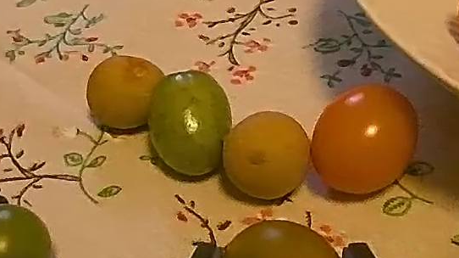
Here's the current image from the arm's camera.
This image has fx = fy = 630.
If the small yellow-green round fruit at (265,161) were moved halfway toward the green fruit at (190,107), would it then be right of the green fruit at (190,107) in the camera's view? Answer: yes
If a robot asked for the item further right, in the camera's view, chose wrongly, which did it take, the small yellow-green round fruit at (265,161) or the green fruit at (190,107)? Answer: the green fruit
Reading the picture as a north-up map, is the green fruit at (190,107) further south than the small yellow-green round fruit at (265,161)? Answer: no
